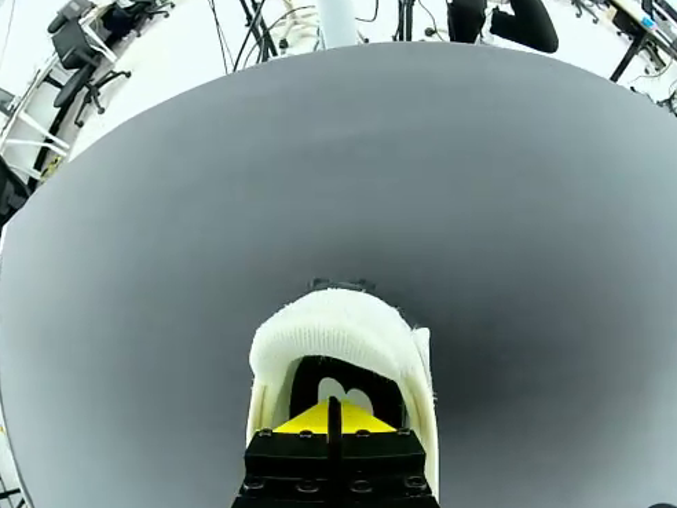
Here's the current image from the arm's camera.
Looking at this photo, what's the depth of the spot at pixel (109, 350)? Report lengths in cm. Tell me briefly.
The range from the camera to the spot at pixel (109, 350) is 20.6 cm.
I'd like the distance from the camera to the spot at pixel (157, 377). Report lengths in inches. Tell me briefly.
The z-distance from the camera to the spot at pixel (157, 377) is 7.6 in.
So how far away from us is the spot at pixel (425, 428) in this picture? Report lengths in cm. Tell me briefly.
Seen from the camera, the spot at pixel (425, 428) lies at a depth of 8.7 cm.
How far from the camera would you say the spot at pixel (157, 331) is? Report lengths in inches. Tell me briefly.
The range from the camera to the spot at pixel (157, 331) is 8.0 in.
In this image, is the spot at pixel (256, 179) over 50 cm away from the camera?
No.
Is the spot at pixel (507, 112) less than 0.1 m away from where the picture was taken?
No.
